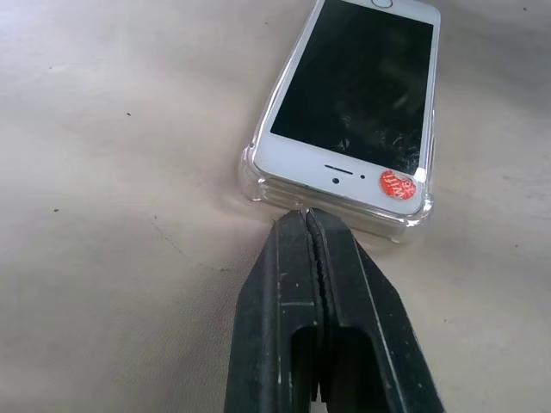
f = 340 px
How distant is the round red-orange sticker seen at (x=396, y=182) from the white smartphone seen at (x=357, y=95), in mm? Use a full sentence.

In the real scene, the white smartphone seen at (x=357, y=95) and the round red-orange sticker seen at (x=396, y=182) are separated by 37 mm, point to point.

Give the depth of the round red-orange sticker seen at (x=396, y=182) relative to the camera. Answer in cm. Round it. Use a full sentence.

The camera is separated from the round red-orange sticker seen at (x=396, y=182) by 10 cm.

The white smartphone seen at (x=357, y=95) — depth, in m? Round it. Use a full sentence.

The white smartphone seen at (x=357, y=95) has a depth from the camera of 0.12 m.

